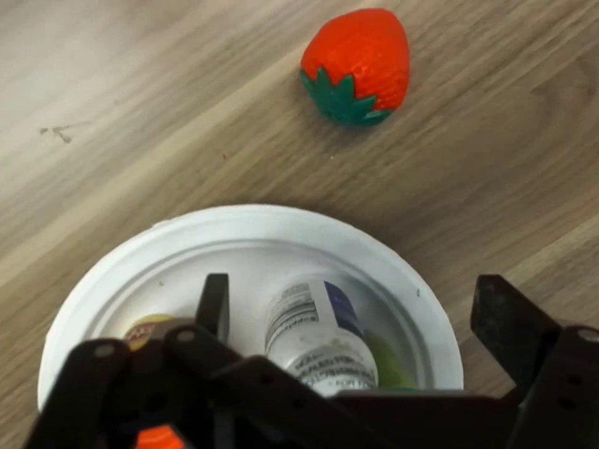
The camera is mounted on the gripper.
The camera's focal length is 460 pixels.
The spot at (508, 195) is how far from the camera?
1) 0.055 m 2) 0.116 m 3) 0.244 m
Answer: 3) 0.244 m
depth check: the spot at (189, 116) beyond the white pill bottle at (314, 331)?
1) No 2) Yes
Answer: 2) Yes
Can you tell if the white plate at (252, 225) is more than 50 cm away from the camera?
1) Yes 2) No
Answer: 2) No
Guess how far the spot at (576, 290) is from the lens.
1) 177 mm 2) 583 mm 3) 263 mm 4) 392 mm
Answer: 3) 263 mm
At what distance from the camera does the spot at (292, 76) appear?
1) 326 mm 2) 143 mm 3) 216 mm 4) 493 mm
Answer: 3) 216 mm
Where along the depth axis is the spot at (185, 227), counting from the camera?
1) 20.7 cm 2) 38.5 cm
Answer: 1) 20.7 cm
